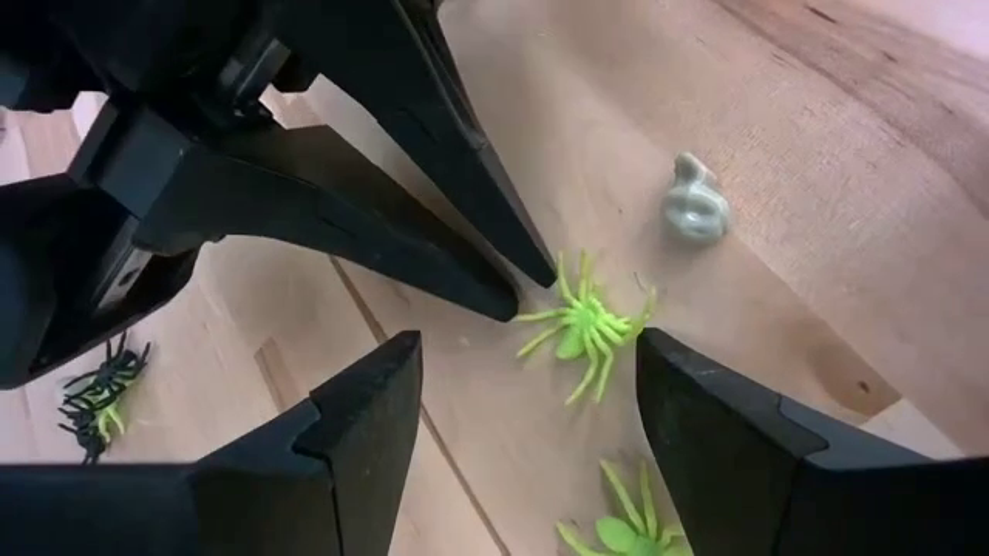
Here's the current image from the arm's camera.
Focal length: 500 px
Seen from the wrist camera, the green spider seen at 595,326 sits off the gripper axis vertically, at 0.4cm up.
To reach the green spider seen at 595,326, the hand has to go right.
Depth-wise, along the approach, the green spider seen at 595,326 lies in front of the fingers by 0.7cm.
